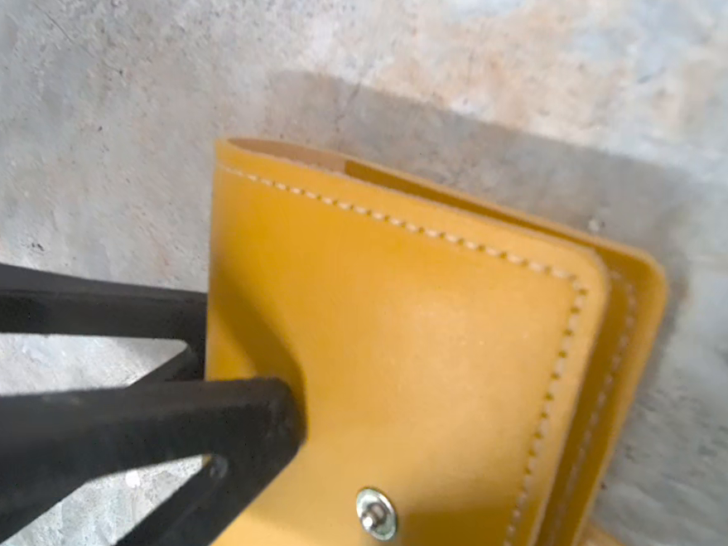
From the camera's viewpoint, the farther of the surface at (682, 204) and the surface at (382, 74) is the surface at (382, 74).
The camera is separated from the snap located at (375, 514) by 9.6cm.
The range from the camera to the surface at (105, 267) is 17.7cm.
